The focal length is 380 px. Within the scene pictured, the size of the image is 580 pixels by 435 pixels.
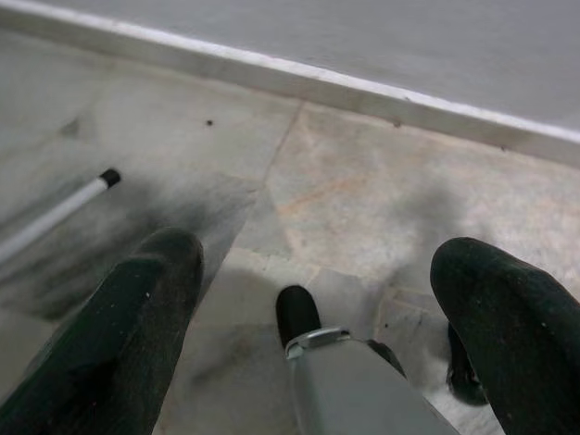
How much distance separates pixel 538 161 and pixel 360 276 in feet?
1.296

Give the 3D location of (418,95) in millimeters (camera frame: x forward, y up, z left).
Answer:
(613, 199, -210)

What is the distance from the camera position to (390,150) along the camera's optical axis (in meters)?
0.689

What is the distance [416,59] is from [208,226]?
42.2 centimetres

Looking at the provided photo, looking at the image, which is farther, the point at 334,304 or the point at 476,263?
the point at 334,304

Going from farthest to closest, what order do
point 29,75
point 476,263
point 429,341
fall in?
1. point 29,75
2. point 429,341
3. point 476,263

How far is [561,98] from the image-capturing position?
20.94 inches

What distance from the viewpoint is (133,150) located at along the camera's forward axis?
69.4 cm

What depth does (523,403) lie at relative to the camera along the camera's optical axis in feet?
0.219

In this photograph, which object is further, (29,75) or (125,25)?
(29,75)

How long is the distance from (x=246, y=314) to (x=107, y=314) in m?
0.597

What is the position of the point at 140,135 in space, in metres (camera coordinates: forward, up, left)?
(0.700, 0.152, 0.278)

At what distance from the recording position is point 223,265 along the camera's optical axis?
25.67 inches

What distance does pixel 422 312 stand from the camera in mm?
641

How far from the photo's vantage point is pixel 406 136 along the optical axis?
0.693m

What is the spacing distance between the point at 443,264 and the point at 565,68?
526mm

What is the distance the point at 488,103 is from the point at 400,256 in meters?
0.285

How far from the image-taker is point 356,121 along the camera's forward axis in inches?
27.43

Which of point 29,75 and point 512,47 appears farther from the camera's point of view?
point 29,75

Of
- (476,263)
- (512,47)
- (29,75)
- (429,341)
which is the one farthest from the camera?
(29,75)

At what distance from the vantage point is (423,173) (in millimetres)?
683

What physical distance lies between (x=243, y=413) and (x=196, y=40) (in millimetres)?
620

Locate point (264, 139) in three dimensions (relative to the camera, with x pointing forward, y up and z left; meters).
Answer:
(0.692, 0.142, 0.046)
